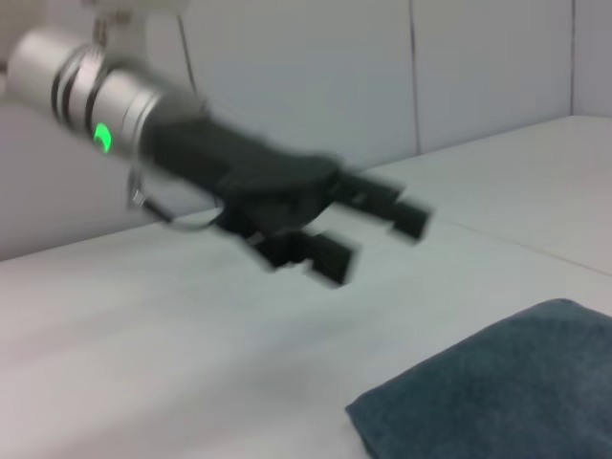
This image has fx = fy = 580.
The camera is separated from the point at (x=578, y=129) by 108 centimetres.
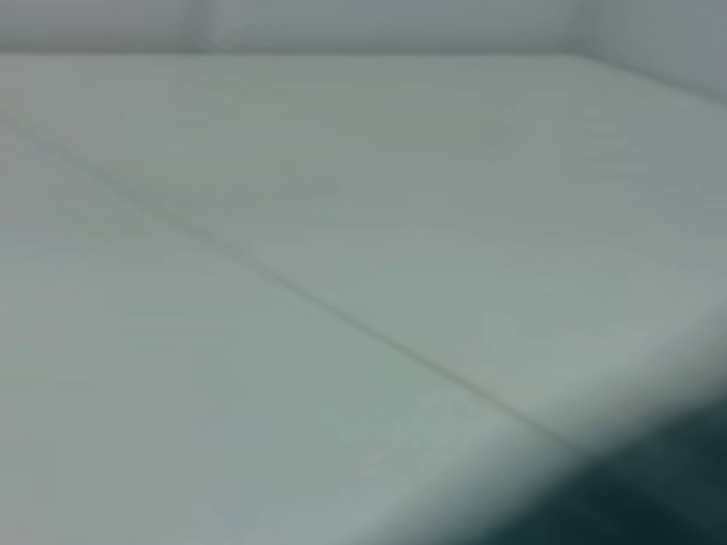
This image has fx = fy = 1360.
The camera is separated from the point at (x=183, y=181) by 61 centimetres.
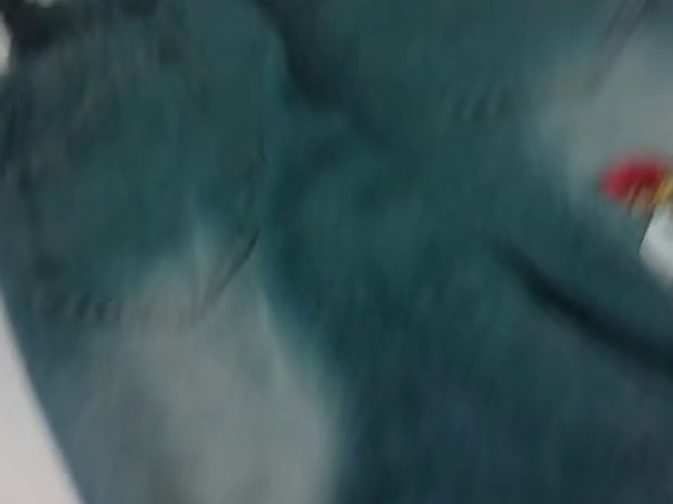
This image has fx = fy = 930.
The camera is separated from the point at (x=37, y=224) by 43 centimetres.
